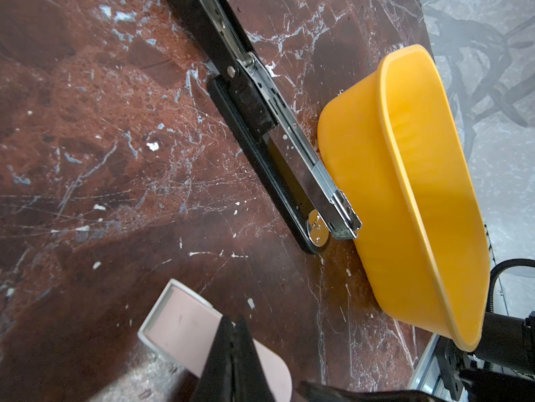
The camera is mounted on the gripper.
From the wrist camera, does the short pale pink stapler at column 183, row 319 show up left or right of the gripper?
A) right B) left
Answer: B) left
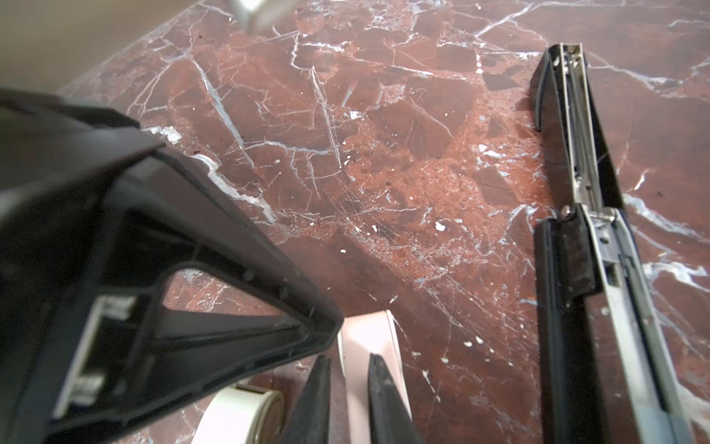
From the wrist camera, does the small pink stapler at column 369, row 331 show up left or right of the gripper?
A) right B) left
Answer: A) right
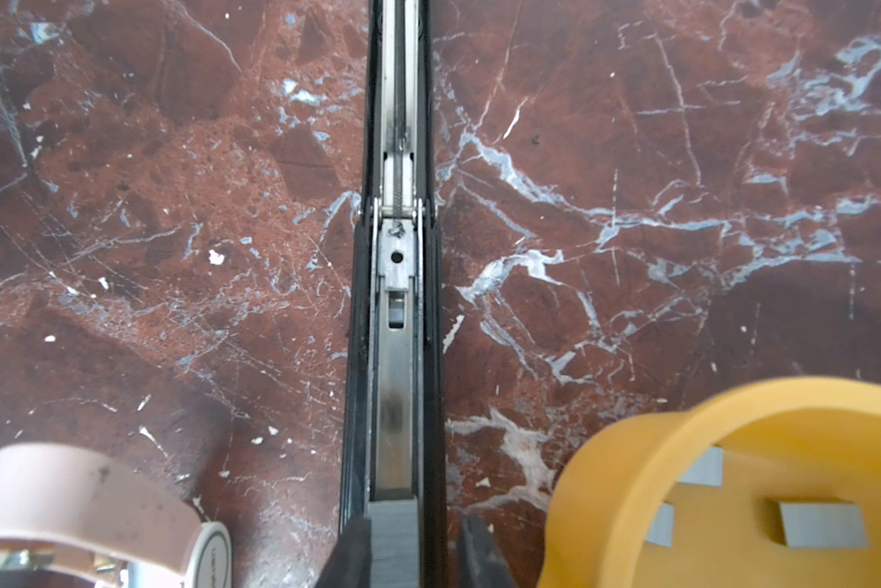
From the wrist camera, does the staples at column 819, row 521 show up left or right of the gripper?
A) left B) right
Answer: B) right
